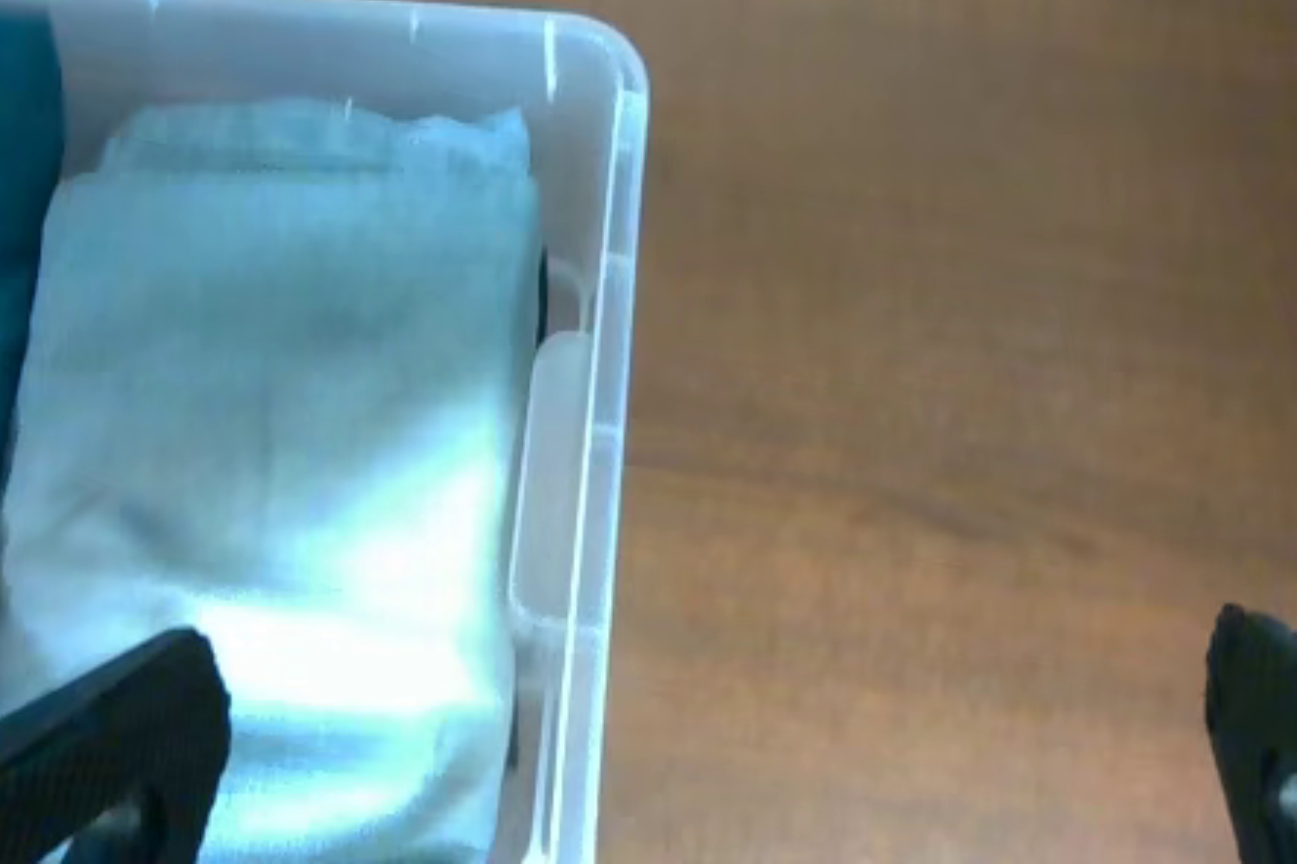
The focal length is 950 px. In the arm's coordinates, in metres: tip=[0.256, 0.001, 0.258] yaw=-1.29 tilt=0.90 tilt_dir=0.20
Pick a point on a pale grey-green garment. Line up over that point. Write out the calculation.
Pale grey-green garment: pixel (288, 308)
Spot straight below the gripper: (599, 770)
Offset right in the picture ~ -0.099 m
Offset up in the picture ~ 0.116 m
Picture right, in the arm's axes = (cos(yaw), sin(yaw)) = (cos(-1.29), sin(-1.29)) = (0.277, -0.961)
Picture up, in the arm's axes = (-sin(yaw), cos(yaw)) = (0.961, 0.277)
Move = offset right * picture right + offset up * picture up = -0.099 * (0.277, -0.961) + 0.116 * (0.961, 0.277) = (0.084, 0.127) m
Target = tip + move = (0.256, 0.001) + (0.084, 0.127) = (0.340, 0.128) m
Distance to move = sqrt(0.084**2 + 0.127**2) = 0.152 m
Lined up before the move (within 0.02 m)? 0.152 >= 0.02, so no
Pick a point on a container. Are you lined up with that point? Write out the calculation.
Container: pixel (165, 42)
Spot straight below the gripper: (599, 770)
Offset right in the picture ~ -0.153 m
Offset up in the picture ~ 0.208 m
Picture right, in the arm's axes = (cos(yaw), sin(yaw)) = (cos(-1.29), sin(-1.29)) = (0.277, -0.961)
Picture up, in the arm's axes = (-sin(yaw), cos(yaw)) = (0.961, 0.277)
Move = offset right * picture right + offset up * picture up = -0.153 * (0.277, -0.961) + 0.208 * (0.961, 0.277) = (0.158, 0.205) m
Target = tip + move = (0.256, 0.001) + (0.158, 0.205) = (0.414, 0.206) m
Distance to move = sqrt(0.158**2 + 0.205**2) = 0.259 m
Lined up (within 0.02 m)? 0.259 >= 0.02, so no
